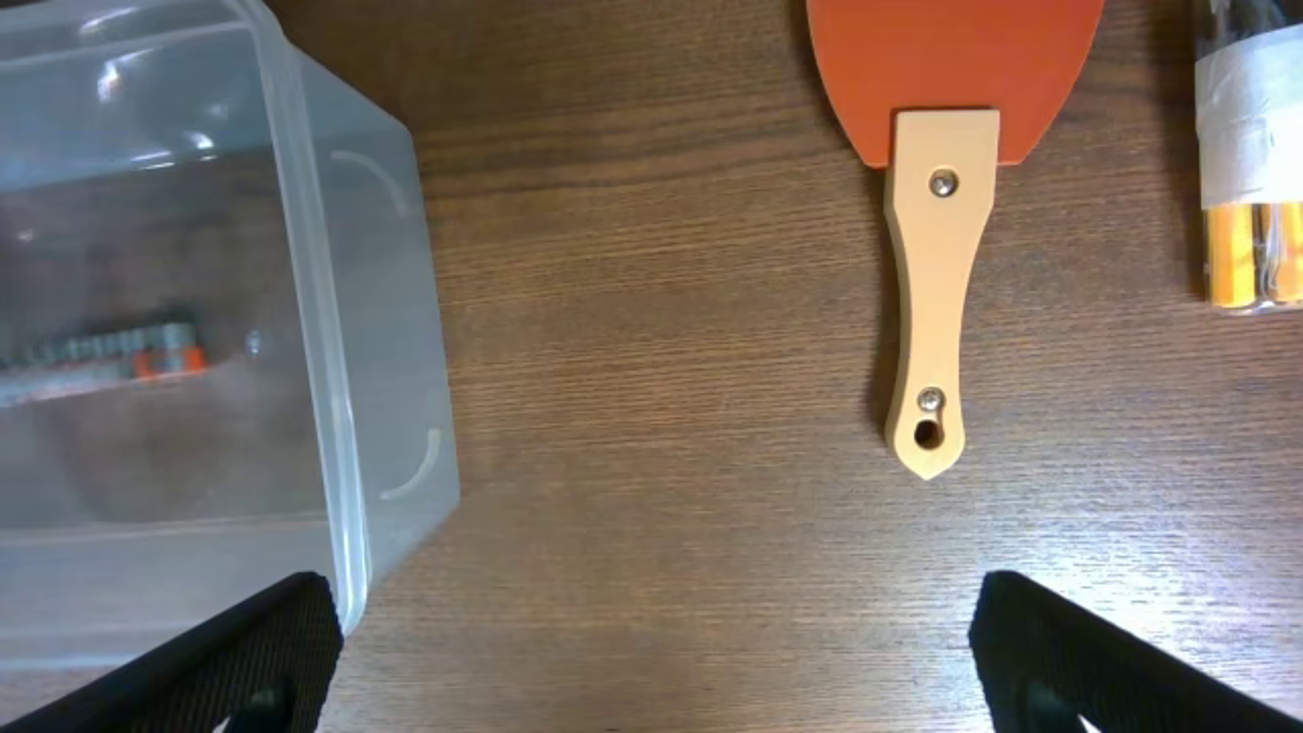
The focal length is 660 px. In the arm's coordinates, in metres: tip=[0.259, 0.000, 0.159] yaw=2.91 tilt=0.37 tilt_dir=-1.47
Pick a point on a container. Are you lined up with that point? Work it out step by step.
Container: at (214, 206)
Where the gripper would land: (701, 419)
Offset right in the image: about -0.213 m
Offset up in the image: about 0.088 m
Image right, in the arm's axes = (cos(yaw), sin(yaw)) = (cos(2.91), sin(2.91)) = (-0.973, 0.230)
Image up, in the arm's axes = (-sin(yaw), cos(yaw)) = (-0.230, -0.973)
Move = offset right * image right + offset up * image up = -0.213 * (-0.973, 0.230) + 0.088 * (-0.230, -0.973) = (0.187, -0.135) m
New position = tip + move = (0.259, 0.000) + (0.187, -0.135) = (0.446, -0.135) m
Length of the move = sqrt(0.187^2 + (-0.135)^2) = 0.231 m
Lined up (within 0.02 m)? 0.231 >= 0.02, so no
